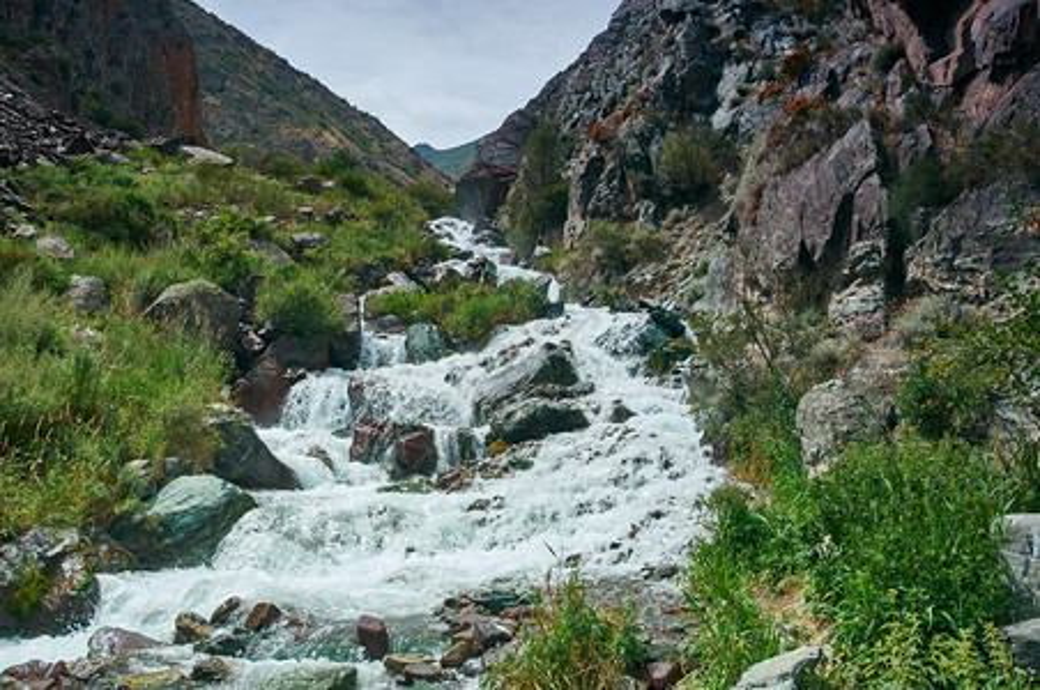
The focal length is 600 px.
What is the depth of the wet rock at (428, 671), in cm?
443.0
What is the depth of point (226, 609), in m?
5.355
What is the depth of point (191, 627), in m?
5.039
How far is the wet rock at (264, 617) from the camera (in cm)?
521.9
